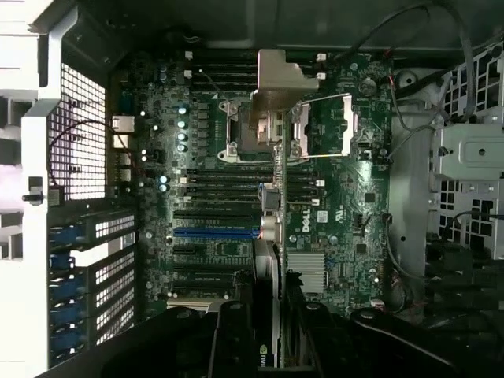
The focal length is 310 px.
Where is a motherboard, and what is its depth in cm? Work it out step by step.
Pixel: (203, 185)
Opposite edges: (128, 183), (388, 183)
Apparent size = 388 - 128 = 260 px
Real size: about 29.4 cm
Depth = focal length * real size / apparent size = 310 * 29.4 / 260 = 35.1 cm
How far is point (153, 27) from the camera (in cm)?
30.4
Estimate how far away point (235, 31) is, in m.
0.313
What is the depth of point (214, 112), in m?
0.351
